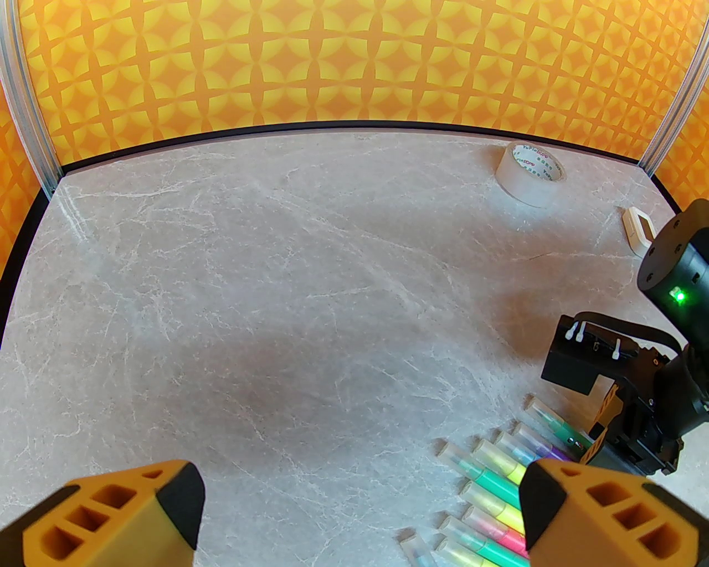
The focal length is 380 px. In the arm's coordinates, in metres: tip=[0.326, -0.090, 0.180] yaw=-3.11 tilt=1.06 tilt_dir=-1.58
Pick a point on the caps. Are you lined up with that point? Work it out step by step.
Caps: at (487, 452)
Going straight down, the gripper lands at: (317, 497)
Error right in the image ≈ 0.129 m
Error up in the image ≈ 0.027 m
Image right, in the arm's axes = (cos(yaw), sin(yaw)) = (cos(-3.11), sin(-3.11)) = (-1.000, -0.032)
Image up, in the arm's axes = (-sin(yaw), cos(yaw)) = (0.032, -1.000)
Move = error right * image right + error up * image up = 0.129 * (-1.000, -0.032) + 0.027 * (0.032, -1.000) = (-0.128, -0.031) m
Target = tip + move = (0.326, -0.090) + (-0.128, -0.031) = (0.198, -0.121) m
Distance to move = sqrt((-0.128)^2 + (-0.031)^2) = 0.132 m
Lined up (within 0.02 m)? 0.132 >= 0.02, so no
